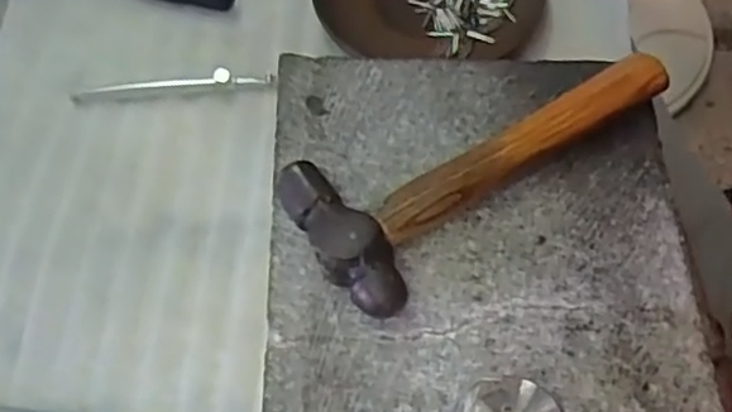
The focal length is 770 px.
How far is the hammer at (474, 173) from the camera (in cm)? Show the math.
Opposite edges: (281, 208), (667, 85)
Actual span parallel to the image plane ≈ 15.1 cm
Span in the image = sqrt((667 - 281)^2 + (208 - 85)^2) = 405 px
Depth = focal length * actual span / span in the image = 770 * 15.1 / 405 = 28.7 cm
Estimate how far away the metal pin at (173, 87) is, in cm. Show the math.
Opposite edges: (73, 94), (276, 78)
Actual span parallel to the image plane ≈ 9.9 cm
Span in the image = sqrt((276 - 73)^2 + (94 - 78)^2) = 204 px
Depth = focal length * actual span / span in the image = 770 * 9.9 / 204 = 37.4 cm
